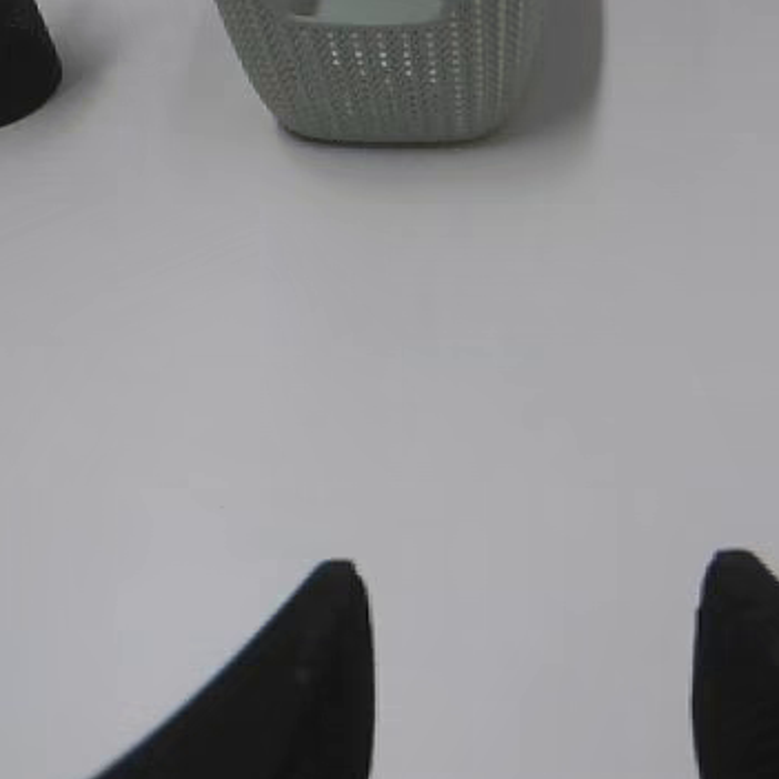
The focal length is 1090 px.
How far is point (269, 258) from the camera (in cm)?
46.7
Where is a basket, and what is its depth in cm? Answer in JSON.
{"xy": [373, 29], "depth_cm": 45.5}
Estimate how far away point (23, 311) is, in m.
0.451
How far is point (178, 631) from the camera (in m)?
0.355
